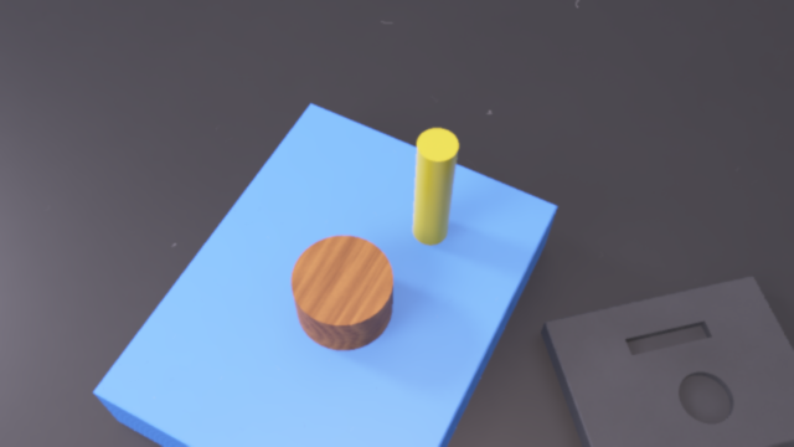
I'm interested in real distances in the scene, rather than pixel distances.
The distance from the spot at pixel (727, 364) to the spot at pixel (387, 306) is 0.118 m.
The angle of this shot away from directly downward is 32 deg.
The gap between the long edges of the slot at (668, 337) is 0.006 m.
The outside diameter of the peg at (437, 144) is 0.012 m.
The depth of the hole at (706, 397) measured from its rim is 0.003 m.
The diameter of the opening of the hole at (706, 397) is 0.018 m.
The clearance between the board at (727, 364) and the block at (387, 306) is 0.012 m.
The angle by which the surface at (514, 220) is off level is 0 deg.
